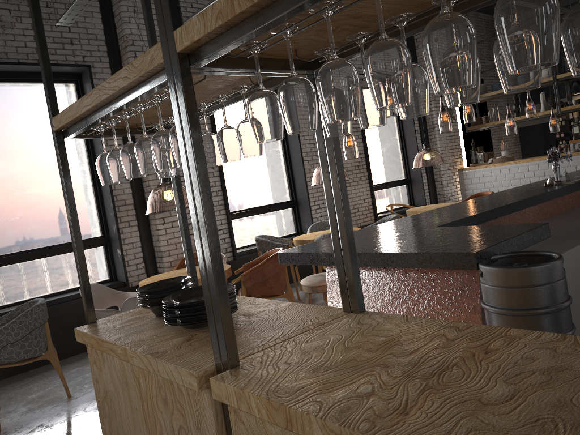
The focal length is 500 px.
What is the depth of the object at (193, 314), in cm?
209.7
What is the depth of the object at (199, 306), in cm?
209.6
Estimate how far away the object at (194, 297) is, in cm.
209.6
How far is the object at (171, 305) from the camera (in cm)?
209.6
